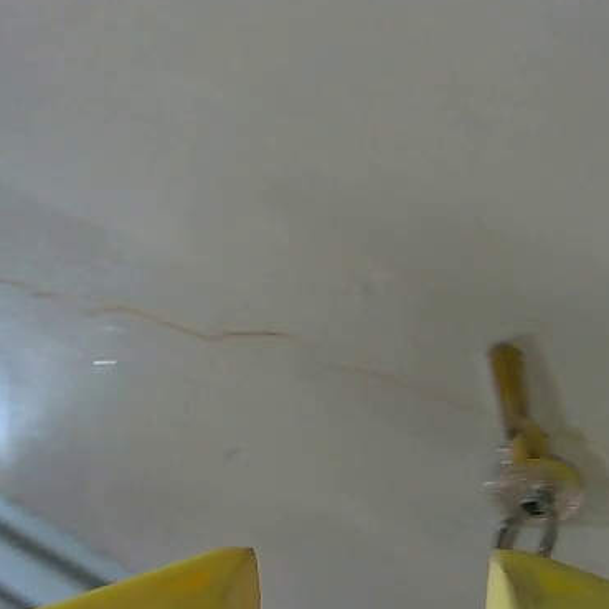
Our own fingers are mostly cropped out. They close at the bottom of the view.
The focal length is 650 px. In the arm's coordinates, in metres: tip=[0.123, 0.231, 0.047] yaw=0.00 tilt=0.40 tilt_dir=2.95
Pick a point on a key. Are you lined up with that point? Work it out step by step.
Key: at (525, 448)
Going straight down, the gripper lands at: (435, 476)
Gap right in the picture: about 0.016 m
Gap up in the picture: about 0.010 m
Picture right, in the arm's axes = (cos(yaw), sin(yaw)) = (cos(0.00), sin(0.00)) = (1.000, 0.000)
Picture up, in the arm's axes = (-sin(yaw), cos(yaw)) = (0.000, 1.000)
Move = gap right * picture right + gap up * picture up = 0.016 * (1.000, 0.000) + 0.010 * (0.000, 1.000) = (0.016, 0.010) m
Goal = tip + move = (0.123, 0.231) + (0.016, 0.010) = (0.139, 0.241) m
Distance to move = sqrt(0.016^2 + 0.010^2) = 0.019 m
Lined up (within 0.02 m)? 0.019 < 0.02, so yes
